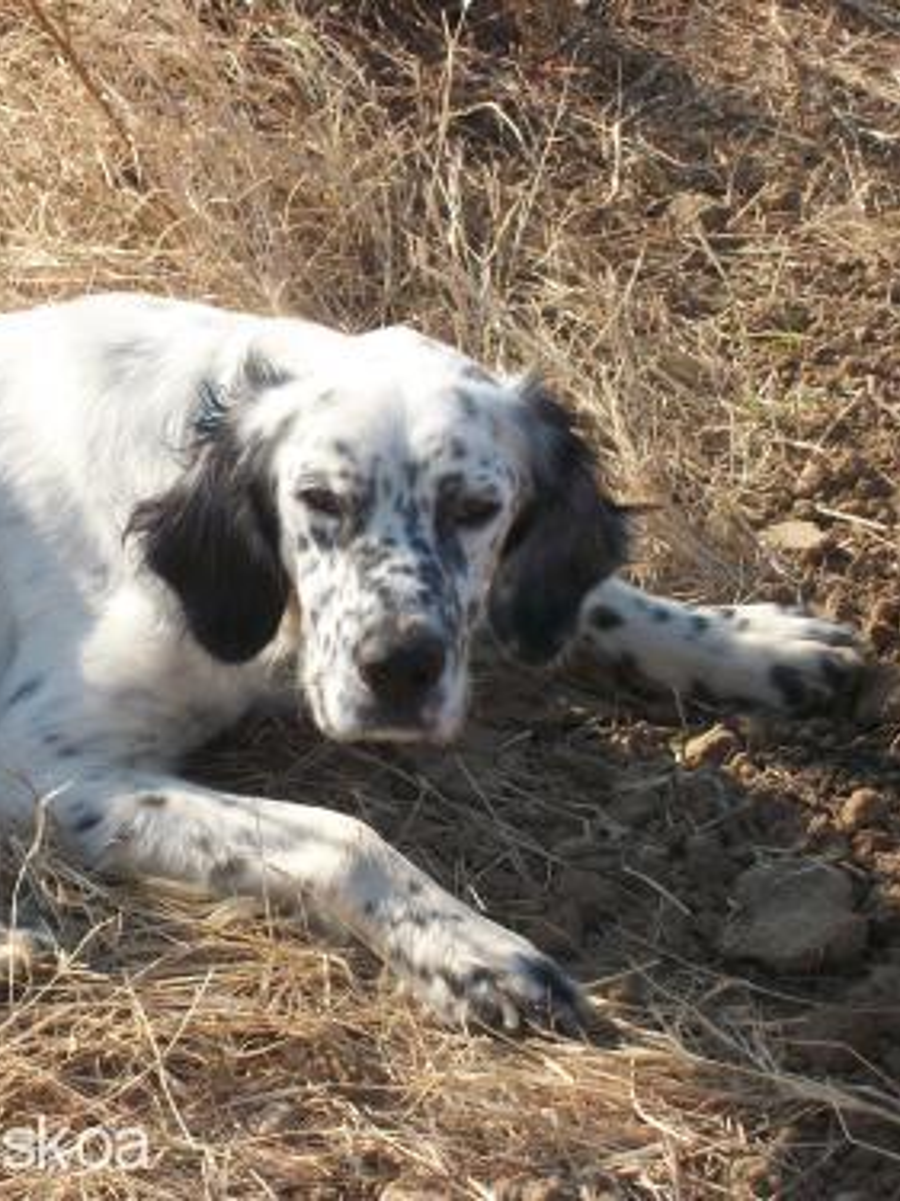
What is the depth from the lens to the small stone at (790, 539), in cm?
470.3
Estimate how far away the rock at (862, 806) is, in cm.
400.8
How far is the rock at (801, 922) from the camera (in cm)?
374.4
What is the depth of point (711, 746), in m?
4.195
